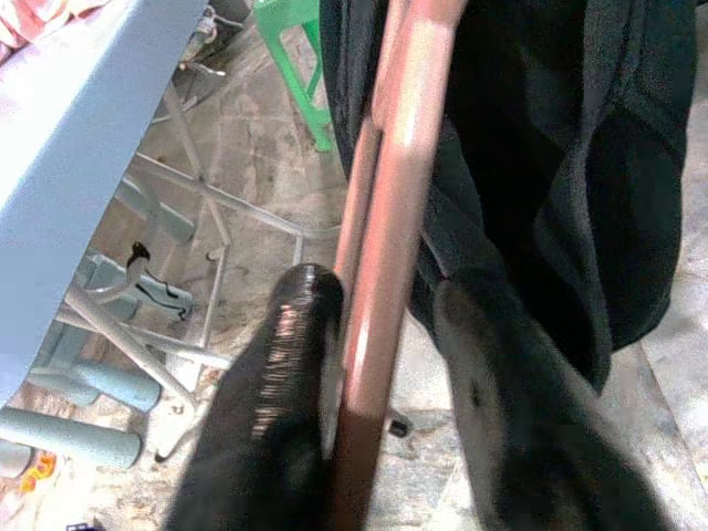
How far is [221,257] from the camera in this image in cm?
104.7

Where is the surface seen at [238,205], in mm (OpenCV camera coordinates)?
(-245, -125, 927)

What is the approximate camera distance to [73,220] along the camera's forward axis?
20.4 cm

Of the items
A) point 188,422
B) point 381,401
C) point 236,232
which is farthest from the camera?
point 236,232

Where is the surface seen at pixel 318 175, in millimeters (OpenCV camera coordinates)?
(-112, -258, 1281)

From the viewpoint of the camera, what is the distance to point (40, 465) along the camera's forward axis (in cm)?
114.8

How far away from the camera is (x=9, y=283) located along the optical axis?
0.567ft

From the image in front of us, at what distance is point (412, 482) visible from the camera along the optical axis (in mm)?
771

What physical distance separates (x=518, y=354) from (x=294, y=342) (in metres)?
0.034

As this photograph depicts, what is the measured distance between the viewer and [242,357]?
0.069m

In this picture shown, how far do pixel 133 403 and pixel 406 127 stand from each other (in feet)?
3.854

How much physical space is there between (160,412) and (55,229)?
1.008 meters

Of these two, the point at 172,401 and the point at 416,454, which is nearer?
the point at 416,454

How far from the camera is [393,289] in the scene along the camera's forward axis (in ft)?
0.256

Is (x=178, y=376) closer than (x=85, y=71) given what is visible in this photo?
No

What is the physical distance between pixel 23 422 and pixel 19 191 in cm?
90.6

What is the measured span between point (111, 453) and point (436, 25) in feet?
3.771

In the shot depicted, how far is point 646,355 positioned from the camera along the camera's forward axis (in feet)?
2.369

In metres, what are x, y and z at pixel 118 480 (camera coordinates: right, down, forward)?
(-0.545, 0.491, 1.024)

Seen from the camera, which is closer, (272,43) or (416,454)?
(416,454)

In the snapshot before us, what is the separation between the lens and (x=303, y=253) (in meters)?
1.126

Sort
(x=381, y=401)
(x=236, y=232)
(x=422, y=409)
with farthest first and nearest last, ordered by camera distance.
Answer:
(x=236, y=232) > (x=422, y=409) > (x=381, y=401)

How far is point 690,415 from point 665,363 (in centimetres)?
8.1
